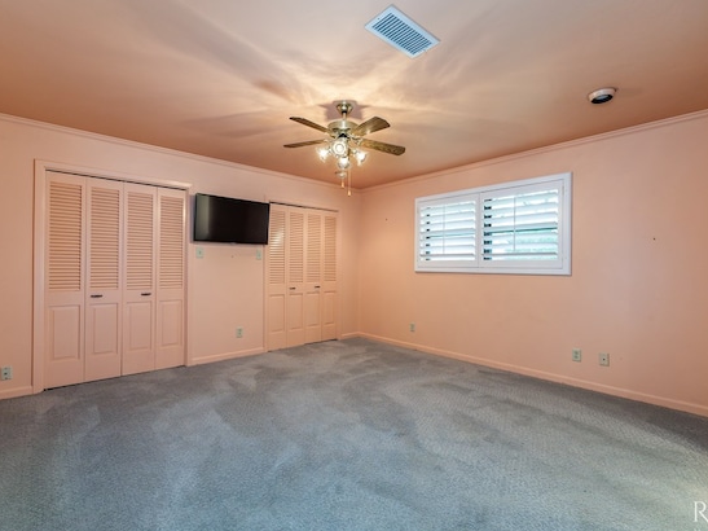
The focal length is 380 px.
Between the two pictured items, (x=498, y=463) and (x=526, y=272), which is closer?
(x=498, y=463)

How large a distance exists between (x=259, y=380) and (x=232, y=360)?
0.93m

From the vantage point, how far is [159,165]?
423 centimetres

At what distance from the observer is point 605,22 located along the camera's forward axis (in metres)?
1.95

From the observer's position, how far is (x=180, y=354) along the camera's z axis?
4452 millimetres

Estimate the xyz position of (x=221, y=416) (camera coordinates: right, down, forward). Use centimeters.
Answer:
(-103, 119, 299)

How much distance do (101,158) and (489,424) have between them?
4352 millimetres

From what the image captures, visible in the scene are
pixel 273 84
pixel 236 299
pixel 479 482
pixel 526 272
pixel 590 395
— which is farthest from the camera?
pixel 236 299

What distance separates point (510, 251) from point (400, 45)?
9.17ft

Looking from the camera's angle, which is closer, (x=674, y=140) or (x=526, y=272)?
(x=674, y=140)

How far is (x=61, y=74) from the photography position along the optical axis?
8.63 feet

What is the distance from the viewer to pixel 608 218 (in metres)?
3.51

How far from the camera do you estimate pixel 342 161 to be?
3010 mm

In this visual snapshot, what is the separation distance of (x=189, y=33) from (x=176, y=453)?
2503 mm

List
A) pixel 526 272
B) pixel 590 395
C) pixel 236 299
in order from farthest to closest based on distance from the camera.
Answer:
1. pixel 236 299
2. pixel 526 272
3. pixel 590 395

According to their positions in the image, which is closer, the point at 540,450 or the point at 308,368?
the point at 540,450

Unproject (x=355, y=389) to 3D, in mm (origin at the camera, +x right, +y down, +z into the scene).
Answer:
(17, 1193, 3630)

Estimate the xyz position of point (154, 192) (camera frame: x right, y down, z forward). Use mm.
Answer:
(-2198, -807, 4230)

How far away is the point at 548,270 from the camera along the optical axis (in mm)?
3926

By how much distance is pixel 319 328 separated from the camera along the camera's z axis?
5755 mm

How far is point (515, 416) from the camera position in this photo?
9.72 ft

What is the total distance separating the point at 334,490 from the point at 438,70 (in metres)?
2.59

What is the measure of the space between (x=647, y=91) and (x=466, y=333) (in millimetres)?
3015
